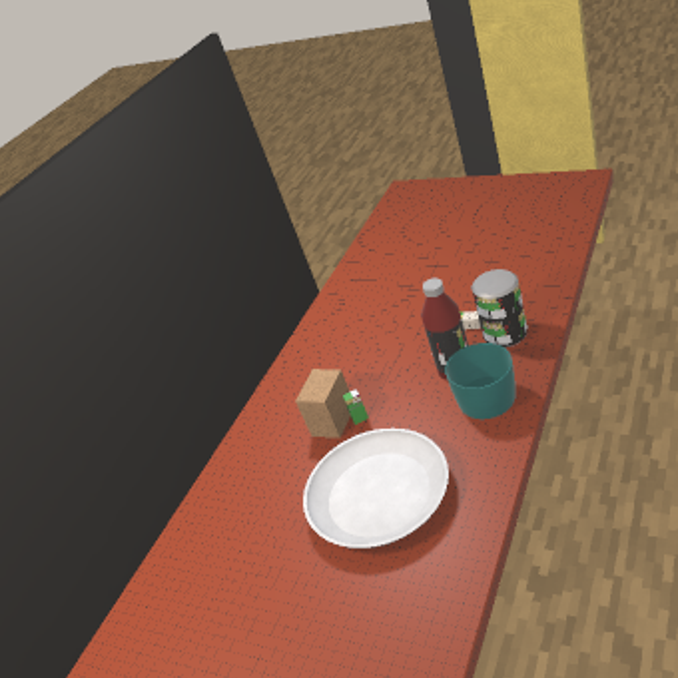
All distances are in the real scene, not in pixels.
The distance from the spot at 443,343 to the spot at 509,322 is 12 cm.
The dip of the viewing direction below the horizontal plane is 36 degrees.
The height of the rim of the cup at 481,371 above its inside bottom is 6 cm.
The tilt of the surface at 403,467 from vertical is 89 degrees.
